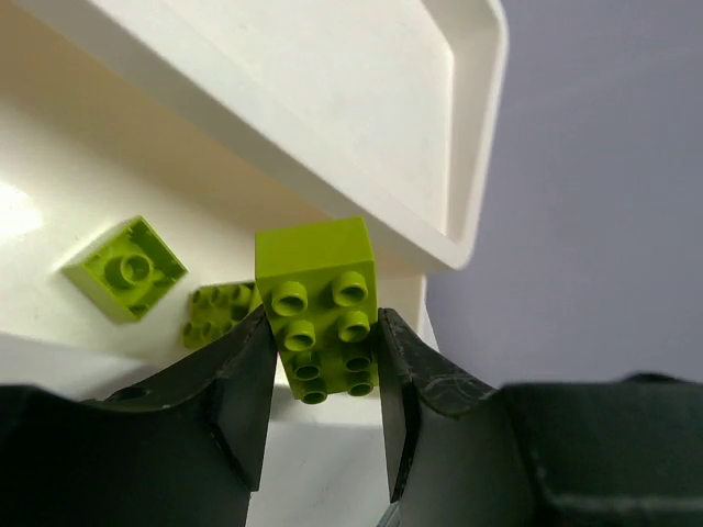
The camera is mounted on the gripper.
Would the yellow-green studded brick go between two walls 3 inches apart? Return a boolean.
Answer: True
What's the camera's distance to the yellow-green studded brick? (Unit: inches)
Answer: 4.7 inches
